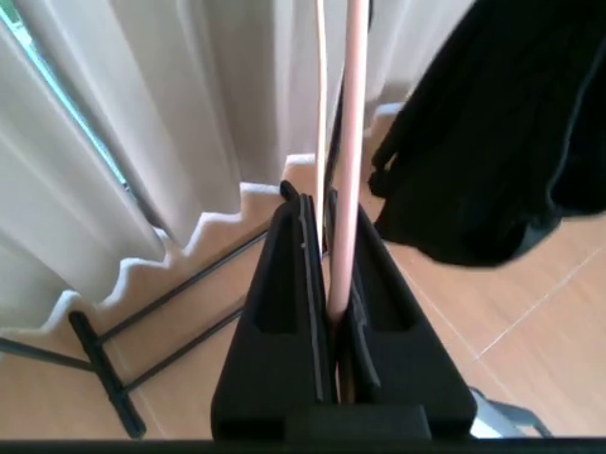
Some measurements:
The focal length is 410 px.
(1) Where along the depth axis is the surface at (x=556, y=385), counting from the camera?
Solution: 119.7 centimeters.
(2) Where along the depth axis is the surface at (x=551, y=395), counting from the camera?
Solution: 118.5 centimeters.
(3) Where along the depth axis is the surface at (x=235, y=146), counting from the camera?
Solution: 118.7 centimeters.
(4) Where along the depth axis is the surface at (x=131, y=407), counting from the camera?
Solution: 109.9 centimeters.
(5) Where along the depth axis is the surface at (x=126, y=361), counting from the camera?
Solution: 116.2 centimeters.
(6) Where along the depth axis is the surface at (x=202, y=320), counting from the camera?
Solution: 122.3 centimeters.
